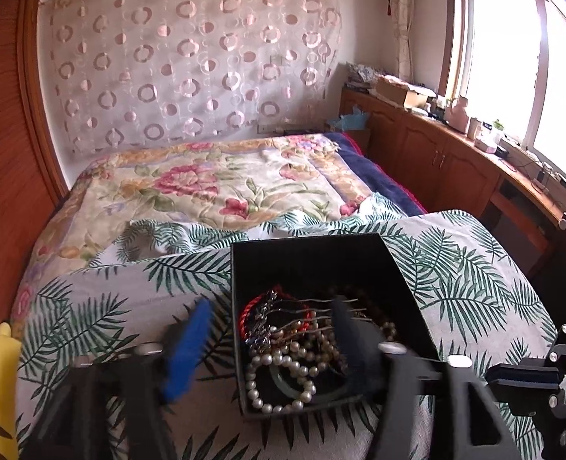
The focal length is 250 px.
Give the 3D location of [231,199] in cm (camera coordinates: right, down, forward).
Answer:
(-17.7, -10.6, 82.3)

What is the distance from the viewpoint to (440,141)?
1.15m

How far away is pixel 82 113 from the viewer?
1.23 metres

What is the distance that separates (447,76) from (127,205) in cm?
213.6

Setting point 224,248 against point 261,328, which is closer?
point 261,328

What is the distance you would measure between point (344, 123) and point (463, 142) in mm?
870

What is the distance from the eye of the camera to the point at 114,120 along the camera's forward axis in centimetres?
139.4

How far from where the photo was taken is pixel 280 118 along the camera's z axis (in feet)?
6.19

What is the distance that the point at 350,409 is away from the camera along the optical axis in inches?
5.58

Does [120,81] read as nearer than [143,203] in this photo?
No

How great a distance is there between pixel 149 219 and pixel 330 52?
1.90 metres

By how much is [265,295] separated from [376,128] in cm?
181.1

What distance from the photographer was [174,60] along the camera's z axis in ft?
4.30

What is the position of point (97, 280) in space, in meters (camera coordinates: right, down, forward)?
(-0.203, 0.054, 0.207)

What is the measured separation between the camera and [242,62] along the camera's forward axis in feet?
4.92

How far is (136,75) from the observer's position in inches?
49.57

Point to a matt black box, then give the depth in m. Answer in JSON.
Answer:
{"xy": [311, 263], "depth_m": 0.204}

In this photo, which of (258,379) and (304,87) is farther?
(304,87)
